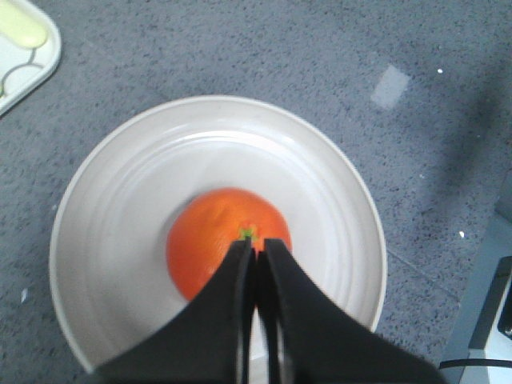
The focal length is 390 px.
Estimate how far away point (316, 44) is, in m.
0.33
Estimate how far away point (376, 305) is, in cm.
24.8
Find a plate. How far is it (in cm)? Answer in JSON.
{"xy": [187, 147], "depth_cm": 27.1}
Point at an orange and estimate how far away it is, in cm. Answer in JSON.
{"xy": [222, 216], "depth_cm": 21.0}
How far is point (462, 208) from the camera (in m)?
0.31
